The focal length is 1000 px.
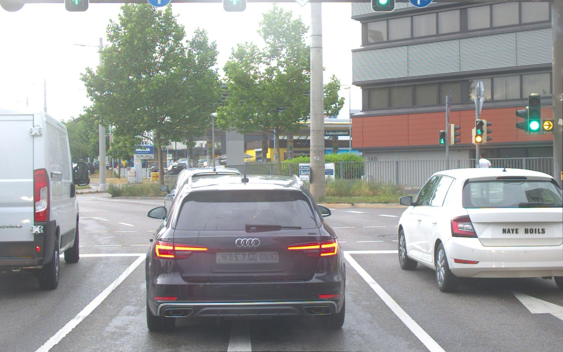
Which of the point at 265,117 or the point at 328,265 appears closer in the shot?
the point at 328,265

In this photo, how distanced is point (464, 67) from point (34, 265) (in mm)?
47124

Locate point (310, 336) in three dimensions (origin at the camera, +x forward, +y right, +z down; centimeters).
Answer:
(869, 27, 141)

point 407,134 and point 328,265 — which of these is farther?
point 407,134

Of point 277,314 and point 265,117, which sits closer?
point 277,314

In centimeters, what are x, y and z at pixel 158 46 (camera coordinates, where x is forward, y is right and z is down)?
(5270, -634, -654)

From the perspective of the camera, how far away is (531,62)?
52.9 m

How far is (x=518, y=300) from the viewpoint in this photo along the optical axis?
36.7 ft

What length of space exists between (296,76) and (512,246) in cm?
3425

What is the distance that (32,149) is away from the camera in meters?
11.4

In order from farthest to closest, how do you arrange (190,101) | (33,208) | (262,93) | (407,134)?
(407,134) → (190,101) → (262,93) → (33,208)

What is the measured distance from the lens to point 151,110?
52.6 metres

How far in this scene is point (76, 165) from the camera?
14.4 m

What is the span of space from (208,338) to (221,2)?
15021 mm

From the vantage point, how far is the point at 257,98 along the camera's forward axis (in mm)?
45280

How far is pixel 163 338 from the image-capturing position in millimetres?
8810

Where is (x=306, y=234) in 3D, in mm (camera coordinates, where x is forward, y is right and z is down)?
(8110, 216, 497)

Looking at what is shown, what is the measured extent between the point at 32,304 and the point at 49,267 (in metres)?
0.45

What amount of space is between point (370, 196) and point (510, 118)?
64.7 ft

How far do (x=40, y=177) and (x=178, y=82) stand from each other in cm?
4034

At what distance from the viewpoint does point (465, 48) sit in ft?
183

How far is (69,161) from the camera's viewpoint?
13.0m

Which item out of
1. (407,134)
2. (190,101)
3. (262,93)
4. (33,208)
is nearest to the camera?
(33,208)
